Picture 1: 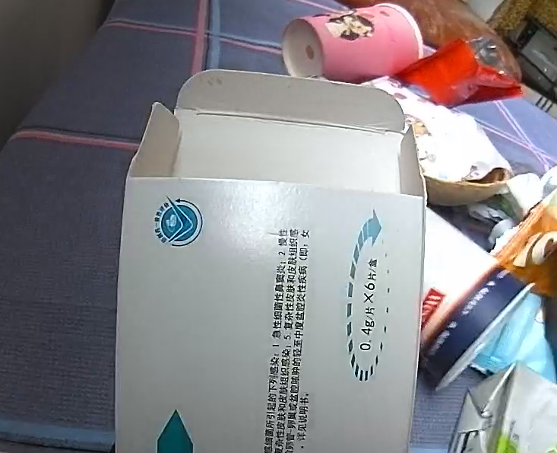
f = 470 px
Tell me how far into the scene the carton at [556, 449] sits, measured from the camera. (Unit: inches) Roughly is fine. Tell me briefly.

6 in, roughly.

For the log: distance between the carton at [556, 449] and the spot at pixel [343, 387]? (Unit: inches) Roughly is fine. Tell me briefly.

5 in or so.

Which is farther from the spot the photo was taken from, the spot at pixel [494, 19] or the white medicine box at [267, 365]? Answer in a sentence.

The spot at pixel [494, 19] is further.

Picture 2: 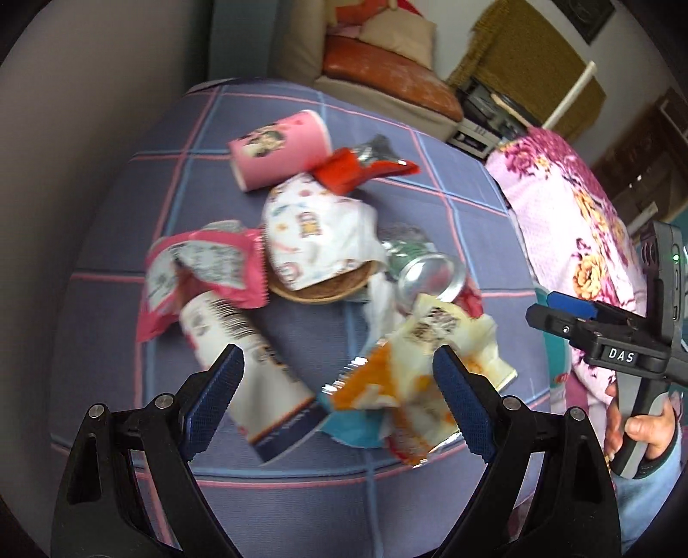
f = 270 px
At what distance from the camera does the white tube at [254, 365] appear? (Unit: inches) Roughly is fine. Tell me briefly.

Roughly 5 in from the viewpoint.

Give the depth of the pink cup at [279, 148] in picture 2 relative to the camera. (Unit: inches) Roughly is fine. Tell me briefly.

Roughly 8 in from the viewpoint.

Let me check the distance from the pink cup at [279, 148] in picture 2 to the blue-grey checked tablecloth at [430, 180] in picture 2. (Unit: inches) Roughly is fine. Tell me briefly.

About 9 in.

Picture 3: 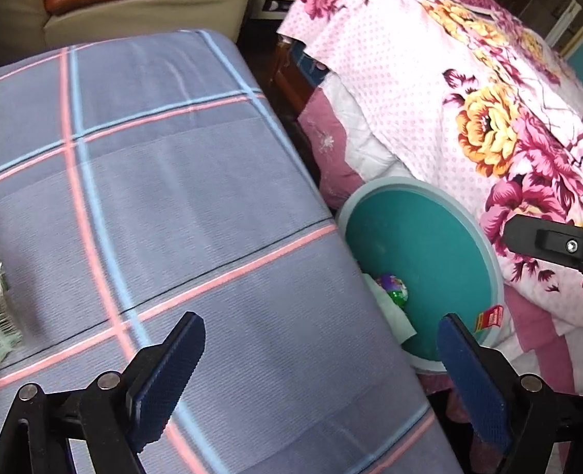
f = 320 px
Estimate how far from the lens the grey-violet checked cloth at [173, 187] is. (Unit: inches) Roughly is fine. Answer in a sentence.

The camera is 8 in from the grey-violet checked cloth at [173, 187].

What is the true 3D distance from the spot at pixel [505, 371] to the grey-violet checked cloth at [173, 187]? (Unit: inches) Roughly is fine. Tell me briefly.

About 9 in apart.

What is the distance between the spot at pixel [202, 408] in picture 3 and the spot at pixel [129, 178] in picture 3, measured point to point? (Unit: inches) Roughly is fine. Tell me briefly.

Roughly 6 in.

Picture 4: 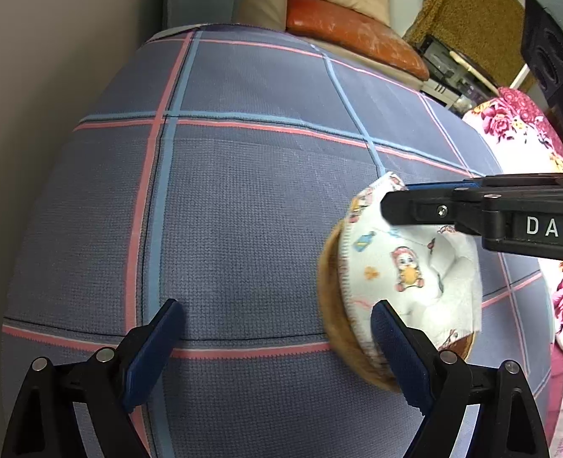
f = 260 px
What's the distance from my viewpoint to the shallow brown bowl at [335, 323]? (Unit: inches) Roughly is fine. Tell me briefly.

5 in, roughly.

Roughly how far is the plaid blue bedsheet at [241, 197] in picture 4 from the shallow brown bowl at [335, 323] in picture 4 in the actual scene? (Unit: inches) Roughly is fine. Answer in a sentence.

My estimate is 4 in.

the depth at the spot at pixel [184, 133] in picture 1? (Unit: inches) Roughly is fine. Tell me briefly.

Somewhere near 4 in.

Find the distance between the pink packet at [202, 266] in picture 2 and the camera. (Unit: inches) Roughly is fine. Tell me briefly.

Close to 6 in.

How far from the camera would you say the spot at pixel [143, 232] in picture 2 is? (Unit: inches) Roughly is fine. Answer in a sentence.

It's 8 in away.

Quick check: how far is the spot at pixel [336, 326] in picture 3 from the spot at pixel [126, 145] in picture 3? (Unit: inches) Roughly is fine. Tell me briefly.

8 in or so.

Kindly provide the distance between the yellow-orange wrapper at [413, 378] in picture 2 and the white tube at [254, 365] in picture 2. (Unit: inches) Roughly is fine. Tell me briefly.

~3 in

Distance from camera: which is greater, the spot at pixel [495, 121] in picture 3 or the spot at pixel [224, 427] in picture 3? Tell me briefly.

The spot at pixel [495, 121] in picture 3.

